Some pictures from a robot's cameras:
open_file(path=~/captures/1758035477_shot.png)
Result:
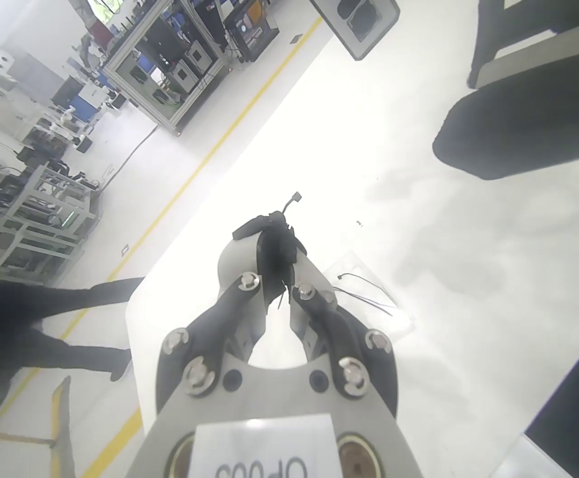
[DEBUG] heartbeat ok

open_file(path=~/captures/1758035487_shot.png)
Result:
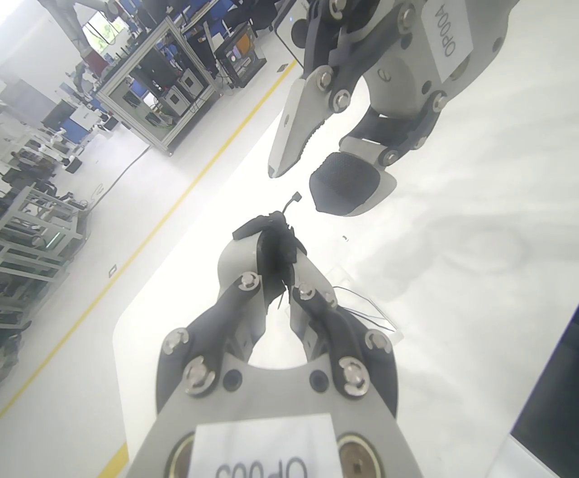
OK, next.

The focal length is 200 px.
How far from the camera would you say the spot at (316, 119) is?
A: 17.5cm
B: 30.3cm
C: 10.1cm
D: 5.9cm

C

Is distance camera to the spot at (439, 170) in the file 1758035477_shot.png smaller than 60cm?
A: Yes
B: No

A

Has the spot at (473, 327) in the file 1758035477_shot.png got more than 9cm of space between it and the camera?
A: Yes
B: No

A

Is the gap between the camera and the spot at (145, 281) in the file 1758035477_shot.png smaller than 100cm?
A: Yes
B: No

A

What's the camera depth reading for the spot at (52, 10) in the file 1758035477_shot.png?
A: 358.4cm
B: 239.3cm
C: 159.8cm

A

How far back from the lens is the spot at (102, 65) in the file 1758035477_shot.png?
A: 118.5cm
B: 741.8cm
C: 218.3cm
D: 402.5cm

C

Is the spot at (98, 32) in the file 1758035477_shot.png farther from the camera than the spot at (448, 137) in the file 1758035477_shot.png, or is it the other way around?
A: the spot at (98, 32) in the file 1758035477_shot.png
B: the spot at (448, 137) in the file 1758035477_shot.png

A

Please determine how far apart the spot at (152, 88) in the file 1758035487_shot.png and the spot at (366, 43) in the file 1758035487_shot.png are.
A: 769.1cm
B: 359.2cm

B

